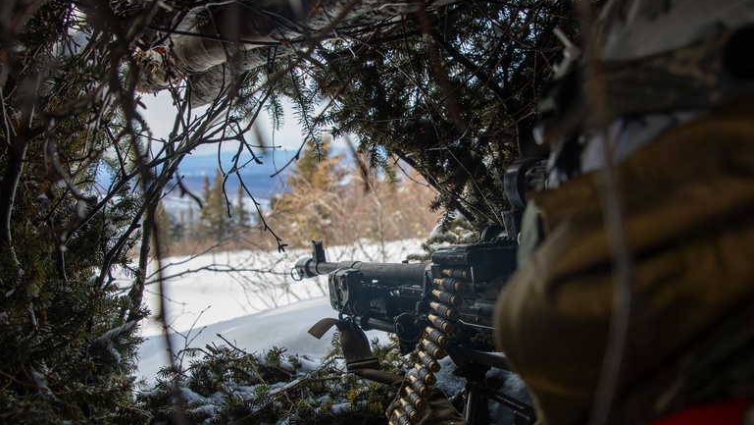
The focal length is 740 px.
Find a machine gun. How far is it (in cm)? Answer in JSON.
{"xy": [439, 318], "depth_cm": 140.2}
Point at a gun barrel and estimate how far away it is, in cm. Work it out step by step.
Position in the image: (366, 269)
Edges: (295, 266), (424, 274)
Apparent size = √((424 - 295)² + (274 - 266)²) = 129 px
Actual size ≈ 29.0 cm
Distance = focal length × actual size / apparent size = 740 × 29.0 / 129 = 166.4 cm
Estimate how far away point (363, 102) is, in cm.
137.5
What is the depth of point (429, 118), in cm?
144.3
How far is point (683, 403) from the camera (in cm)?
59.5
